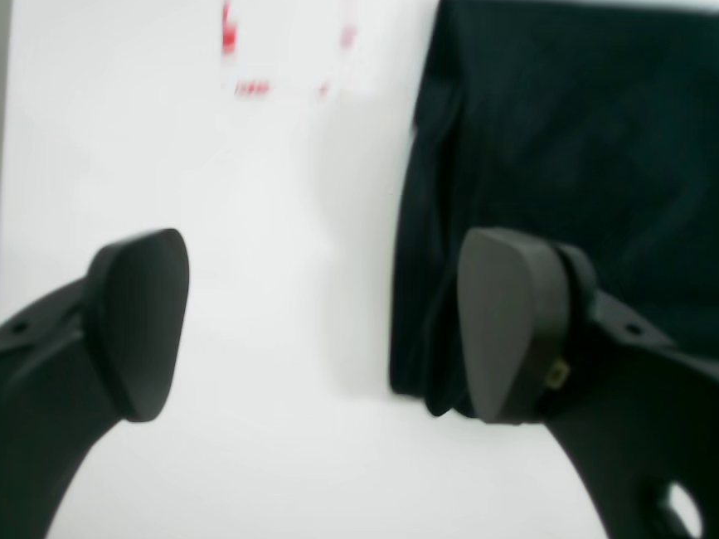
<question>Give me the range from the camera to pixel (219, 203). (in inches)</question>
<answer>Around 11 inches.</answer>
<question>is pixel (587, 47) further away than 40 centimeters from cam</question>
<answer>No.</answer>
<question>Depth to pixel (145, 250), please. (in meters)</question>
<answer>Around 0.09 meters.</answer>
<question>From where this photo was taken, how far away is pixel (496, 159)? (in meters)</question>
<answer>Around 0.27 meters.</answer>
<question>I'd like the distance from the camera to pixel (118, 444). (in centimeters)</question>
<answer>Around 27 centimeters.</answer>
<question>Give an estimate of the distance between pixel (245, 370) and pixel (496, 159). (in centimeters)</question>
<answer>Around 19 centimeters.</answer>
